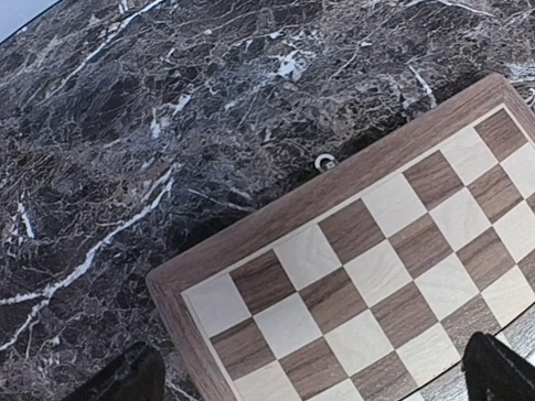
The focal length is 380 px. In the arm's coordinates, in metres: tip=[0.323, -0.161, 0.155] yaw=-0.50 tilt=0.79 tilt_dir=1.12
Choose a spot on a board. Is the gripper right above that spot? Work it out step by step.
Board: pixel (339, 301)
Going straight down, the gripper lands at: (323, 332)
Gap right in the image ~ 0.008 m
Gap up in the image ~ 0.018 m
Image right, in the arm's axes = (cos(yaw), sin(yaw)) = (cos(-0.50), sin(-0.50)) = (0.878, -0.479)
Image up, in the arm's axes = (-sin(yaw), cos(yaw)) = (0.479, 0.878)
Move = gap right * image right + gap up * image up = 0.008 * (0.878, -0.479) + 0.018 * (0.479, 0.878) = (0.016, 0.012) m
New position = tip + move = (0.323, -0.161) + (0.016, 0.012) = (0.339, -0.149) m
Distance to move = sqrt(0.016**2 + 0.012**2) = 0.02000 m
Lined up (within 0.02 m)? 0.02000 >= 0.02, so no
